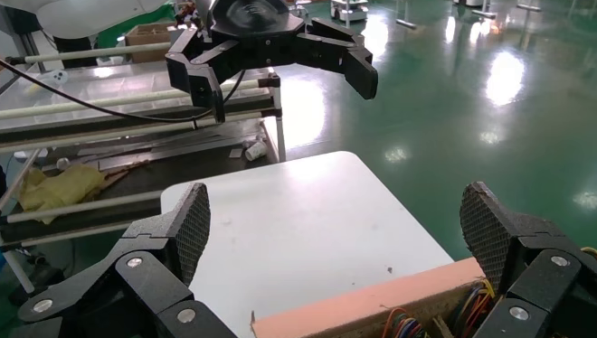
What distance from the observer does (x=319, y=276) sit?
821 mm

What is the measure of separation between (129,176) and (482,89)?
3135mm

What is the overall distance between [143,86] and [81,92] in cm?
22.7

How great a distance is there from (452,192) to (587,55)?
316.3 cm

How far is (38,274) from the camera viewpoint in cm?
178.8

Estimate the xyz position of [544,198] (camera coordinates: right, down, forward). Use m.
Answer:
(1.425, 0.171, 2.232)

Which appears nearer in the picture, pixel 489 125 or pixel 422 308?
pixel 422 308

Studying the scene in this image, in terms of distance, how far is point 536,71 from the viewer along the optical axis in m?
3.85

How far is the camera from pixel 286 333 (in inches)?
16.14

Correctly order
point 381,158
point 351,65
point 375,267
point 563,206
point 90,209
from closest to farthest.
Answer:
1. point 351,65
2. point 375,267
3. point 90,209
4. point 563,206
5. point 381,158

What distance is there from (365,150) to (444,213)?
0.81 metres

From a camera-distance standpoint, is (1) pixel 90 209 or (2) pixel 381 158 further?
(2) pixel 381 158

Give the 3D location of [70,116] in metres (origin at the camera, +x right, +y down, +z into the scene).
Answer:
(-0.785, -0.181, 1.369)

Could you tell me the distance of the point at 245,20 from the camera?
330 mm

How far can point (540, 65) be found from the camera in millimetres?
3997

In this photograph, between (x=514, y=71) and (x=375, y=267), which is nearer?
(x=375, y=267)

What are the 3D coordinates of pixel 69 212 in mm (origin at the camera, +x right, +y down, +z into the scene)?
(-863, 166, 1494)

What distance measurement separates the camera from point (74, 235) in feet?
5.02

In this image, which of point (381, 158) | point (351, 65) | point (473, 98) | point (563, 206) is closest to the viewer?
point (351, 65)

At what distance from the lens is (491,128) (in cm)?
296.4

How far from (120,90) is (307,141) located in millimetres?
1621

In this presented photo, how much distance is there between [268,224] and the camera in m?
0.97

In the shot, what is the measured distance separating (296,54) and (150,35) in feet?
6.31
